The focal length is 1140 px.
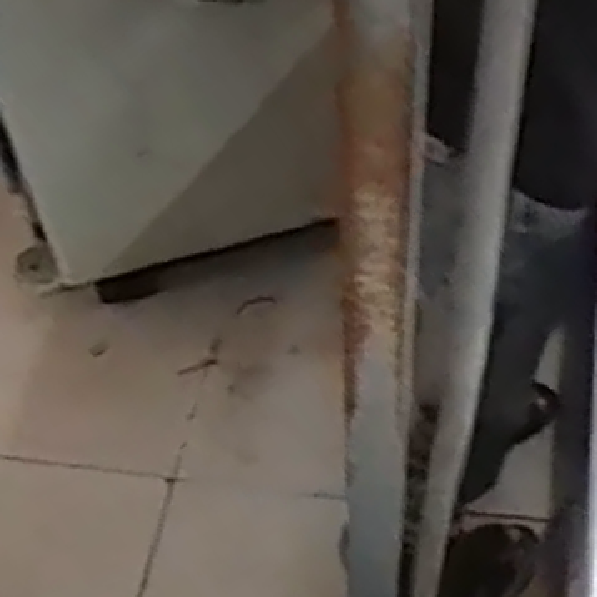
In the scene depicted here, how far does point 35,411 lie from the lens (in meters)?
1.725

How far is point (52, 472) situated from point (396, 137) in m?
1.313

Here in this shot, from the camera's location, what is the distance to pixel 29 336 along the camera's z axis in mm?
1823

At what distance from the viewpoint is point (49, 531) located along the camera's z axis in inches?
61.67

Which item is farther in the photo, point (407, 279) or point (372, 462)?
point (372, 462)

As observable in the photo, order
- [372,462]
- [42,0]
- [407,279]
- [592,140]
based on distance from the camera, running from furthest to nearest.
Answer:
1. [42,0]
2. [592,140]
3. [372,462]
4. [407,279]

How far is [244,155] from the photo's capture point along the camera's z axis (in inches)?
64.25

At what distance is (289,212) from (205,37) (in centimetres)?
36.3

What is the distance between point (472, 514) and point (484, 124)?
1.140 m

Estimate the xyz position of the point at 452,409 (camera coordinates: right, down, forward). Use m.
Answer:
(0.076, 0.054, 0.550)

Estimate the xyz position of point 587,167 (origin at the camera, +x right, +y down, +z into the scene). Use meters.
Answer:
(0.201, -0.091, 0.785)

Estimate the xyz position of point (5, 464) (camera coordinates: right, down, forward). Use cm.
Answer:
(-41.2, 23.6, 163.7)

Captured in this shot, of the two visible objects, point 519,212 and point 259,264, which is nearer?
point 519,212

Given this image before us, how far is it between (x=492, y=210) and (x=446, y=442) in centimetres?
16.2

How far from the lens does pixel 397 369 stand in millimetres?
526

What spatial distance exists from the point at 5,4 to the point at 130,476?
25.20 inches

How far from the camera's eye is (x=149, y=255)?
5.807 ft

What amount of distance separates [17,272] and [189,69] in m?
0.464

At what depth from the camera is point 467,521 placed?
149.7 centimetres

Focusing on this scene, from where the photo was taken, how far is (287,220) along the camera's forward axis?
1796mm

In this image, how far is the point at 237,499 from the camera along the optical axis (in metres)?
1.569

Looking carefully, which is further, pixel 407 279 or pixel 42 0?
pixel 42 0

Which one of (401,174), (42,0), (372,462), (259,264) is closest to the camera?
(401,174)
